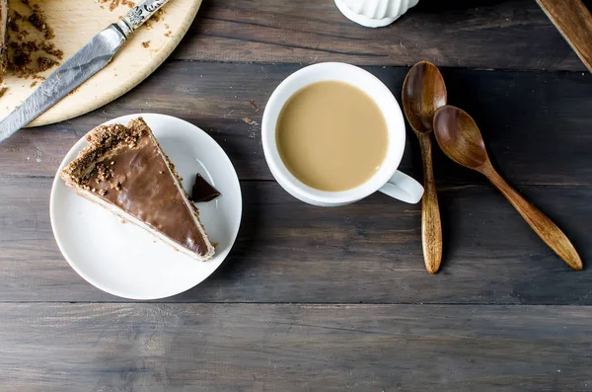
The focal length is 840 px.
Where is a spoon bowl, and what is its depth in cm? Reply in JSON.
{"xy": [423, 96], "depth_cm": 59.4}
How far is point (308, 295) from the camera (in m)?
0.597
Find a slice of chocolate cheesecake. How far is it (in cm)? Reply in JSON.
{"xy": [138, 185], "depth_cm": 55.9}
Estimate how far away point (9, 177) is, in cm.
58.7
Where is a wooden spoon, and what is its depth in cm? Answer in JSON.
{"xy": [422, 124], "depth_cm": 59.5}
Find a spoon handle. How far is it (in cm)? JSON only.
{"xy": [430, 209], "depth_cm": 58.8}
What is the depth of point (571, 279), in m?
0.610
